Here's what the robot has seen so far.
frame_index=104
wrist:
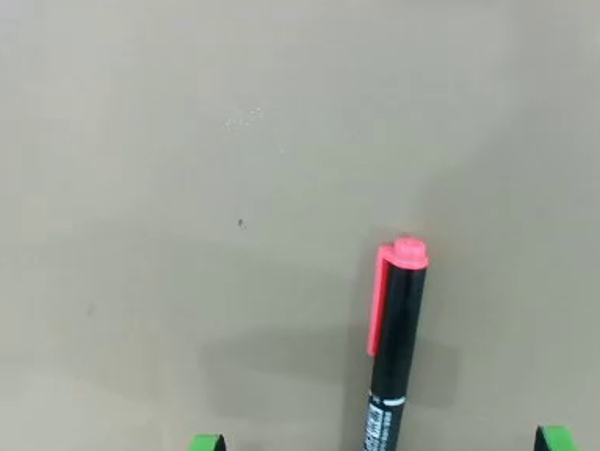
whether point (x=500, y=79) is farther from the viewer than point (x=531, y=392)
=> no
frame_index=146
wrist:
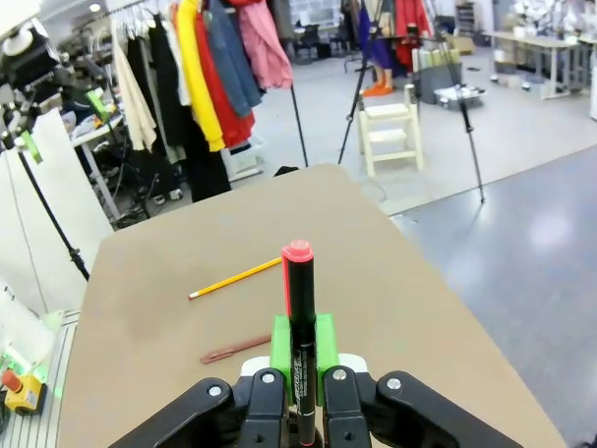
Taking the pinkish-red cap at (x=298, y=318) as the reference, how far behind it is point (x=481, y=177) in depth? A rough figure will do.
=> about 2222mm
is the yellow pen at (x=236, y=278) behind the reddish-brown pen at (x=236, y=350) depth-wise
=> yes
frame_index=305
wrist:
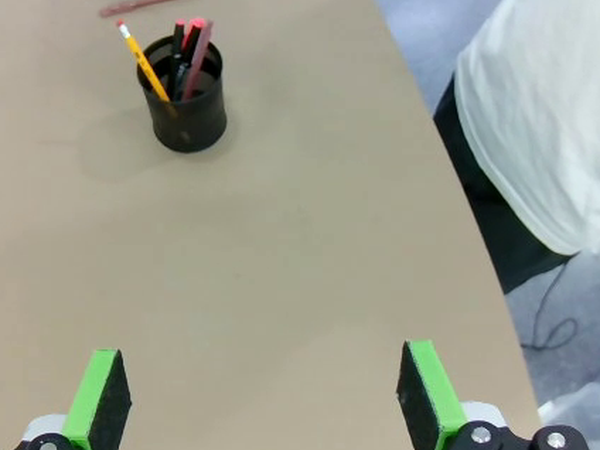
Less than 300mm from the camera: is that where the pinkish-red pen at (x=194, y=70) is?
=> no
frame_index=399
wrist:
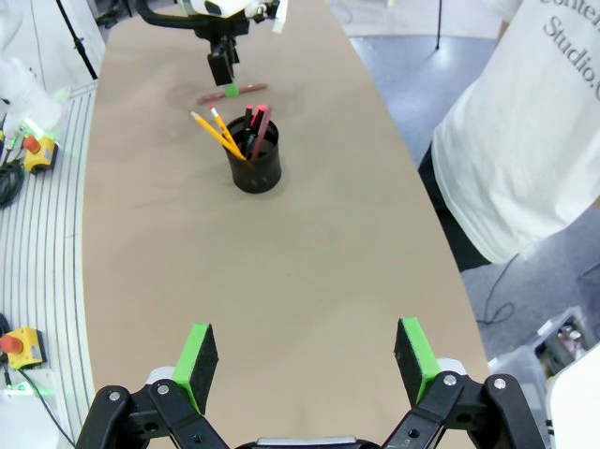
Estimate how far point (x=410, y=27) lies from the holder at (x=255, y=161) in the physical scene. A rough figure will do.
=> about 2421mm
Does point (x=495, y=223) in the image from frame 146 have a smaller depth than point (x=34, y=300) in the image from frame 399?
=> no
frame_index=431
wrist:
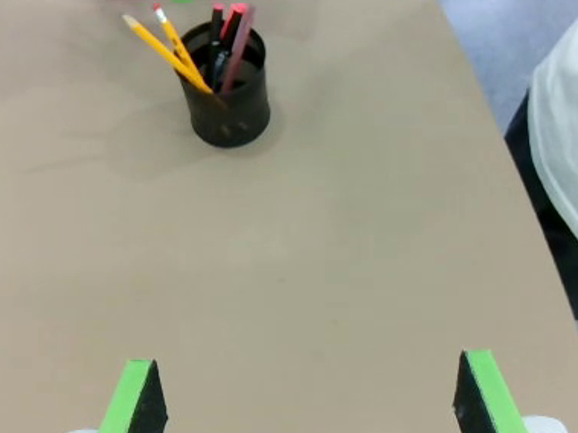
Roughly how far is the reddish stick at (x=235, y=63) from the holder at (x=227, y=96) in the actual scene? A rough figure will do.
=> about 34mm
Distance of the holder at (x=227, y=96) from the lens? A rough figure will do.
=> about 467mm
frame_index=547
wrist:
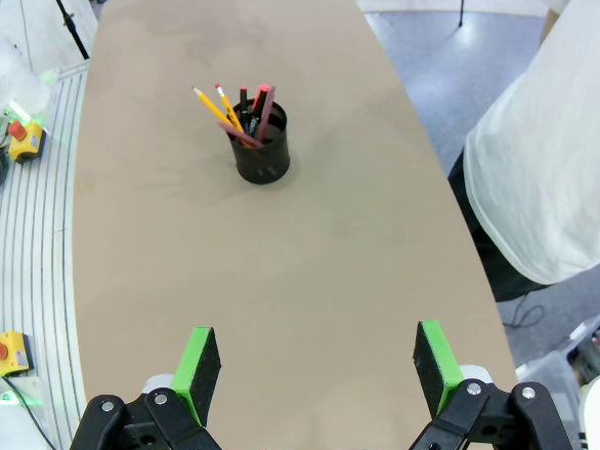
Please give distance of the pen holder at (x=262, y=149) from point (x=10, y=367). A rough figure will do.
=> about 612mm
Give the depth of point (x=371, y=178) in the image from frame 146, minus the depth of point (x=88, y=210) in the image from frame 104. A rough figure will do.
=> 2468mm
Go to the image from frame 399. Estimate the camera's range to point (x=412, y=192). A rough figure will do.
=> about 553mm
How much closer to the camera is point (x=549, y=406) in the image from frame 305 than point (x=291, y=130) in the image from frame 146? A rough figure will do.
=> 2360mm
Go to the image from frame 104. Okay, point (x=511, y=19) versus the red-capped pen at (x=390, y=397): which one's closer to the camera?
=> point (x=511, y=19)
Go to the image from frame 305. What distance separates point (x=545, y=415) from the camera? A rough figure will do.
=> about 1302mm
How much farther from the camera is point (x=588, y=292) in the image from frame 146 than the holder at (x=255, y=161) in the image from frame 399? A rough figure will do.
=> 893mm
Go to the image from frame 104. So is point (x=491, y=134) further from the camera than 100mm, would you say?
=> yes
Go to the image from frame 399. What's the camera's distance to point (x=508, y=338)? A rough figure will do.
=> about 1342mm
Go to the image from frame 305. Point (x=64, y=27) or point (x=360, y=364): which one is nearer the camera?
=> point (x=360, y=364)
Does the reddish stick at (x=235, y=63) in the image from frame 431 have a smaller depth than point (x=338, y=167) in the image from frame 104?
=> no
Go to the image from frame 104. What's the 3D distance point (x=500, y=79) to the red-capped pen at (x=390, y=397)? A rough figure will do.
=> about 94mm
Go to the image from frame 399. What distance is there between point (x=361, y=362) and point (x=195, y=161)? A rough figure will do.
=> about 427mm
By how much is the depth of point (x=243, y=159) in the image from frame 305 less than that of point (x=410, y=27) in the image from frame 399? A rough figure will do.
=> 1631mm
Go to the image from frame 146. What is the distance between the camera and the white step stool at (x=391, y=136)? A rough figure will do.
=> about 2736mm
